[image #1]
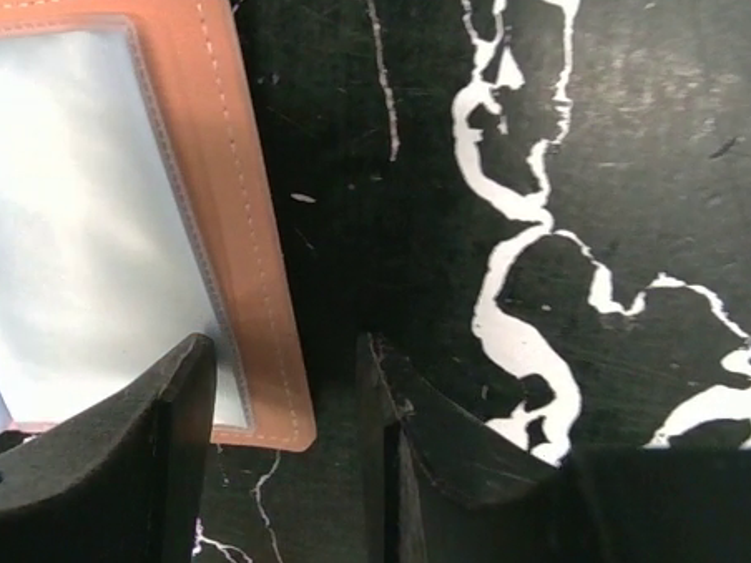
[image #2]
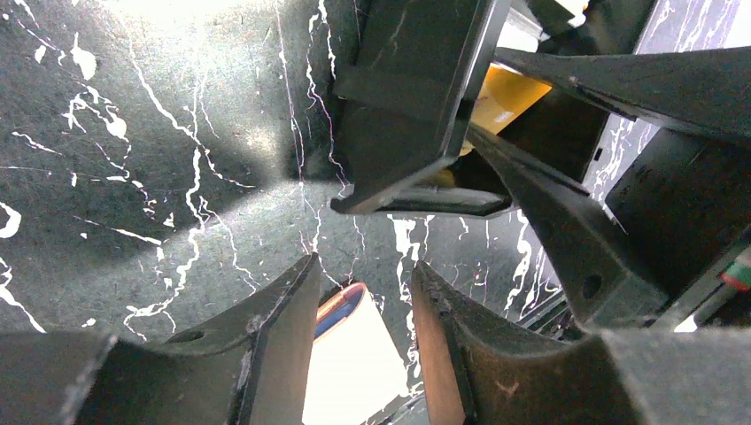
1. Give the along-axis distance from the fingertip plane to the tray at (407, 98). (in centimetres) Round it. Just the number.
5
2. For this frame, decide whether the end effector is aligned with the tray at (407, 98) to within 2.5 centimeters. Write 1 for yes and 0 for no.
0
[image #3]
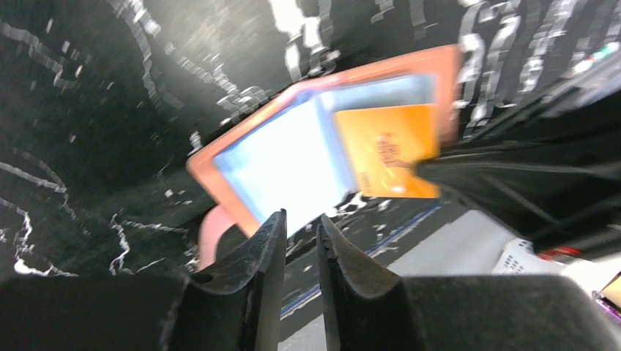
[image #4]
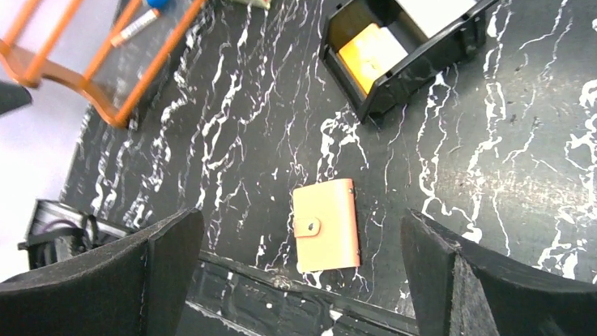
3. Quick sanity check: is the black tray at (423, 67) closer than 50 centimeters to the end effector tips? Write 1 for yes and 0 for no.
1
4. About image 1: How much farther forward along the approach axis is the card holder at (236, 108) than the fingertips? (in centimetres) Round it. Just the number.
2
